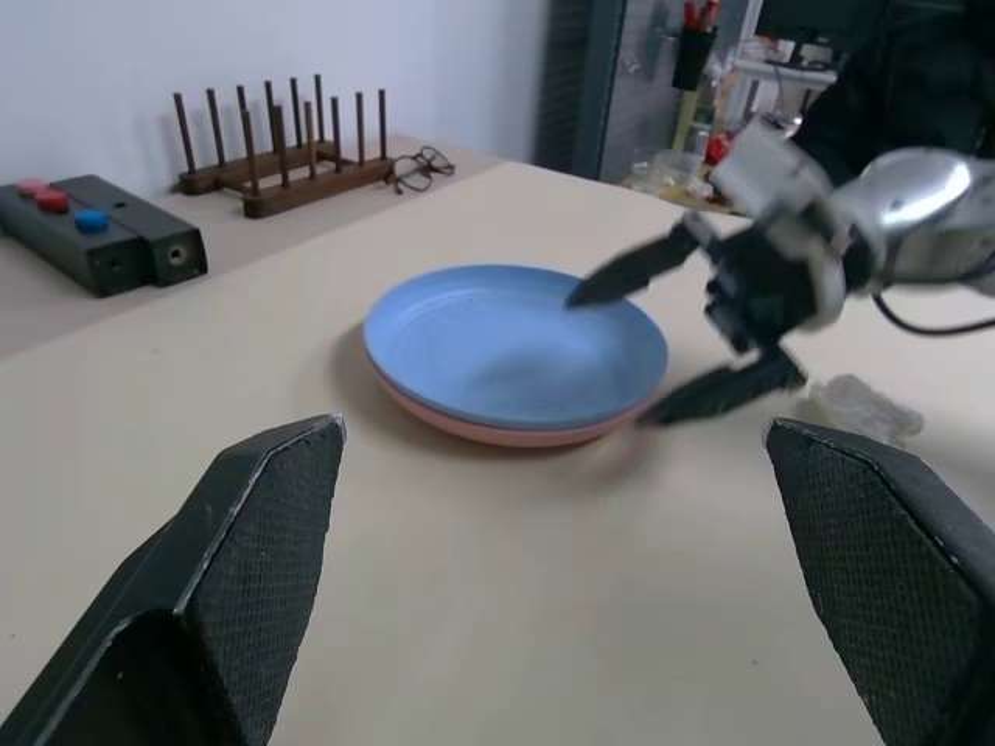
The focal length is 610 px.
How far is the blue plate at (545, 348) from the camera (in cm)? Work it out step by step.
Real size ≈ 18.3 cm
Opposite edges: (367, 348), (666, 348)
Apparent size = 666 - 367 = 299 px
Depth = focal length × real size / apparent size = 610 × 18.3 / 299 = 37.3 cm
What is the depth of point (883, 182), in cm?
31.1
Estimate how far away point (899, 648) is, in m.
0.069
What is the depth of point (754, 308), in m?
0.319
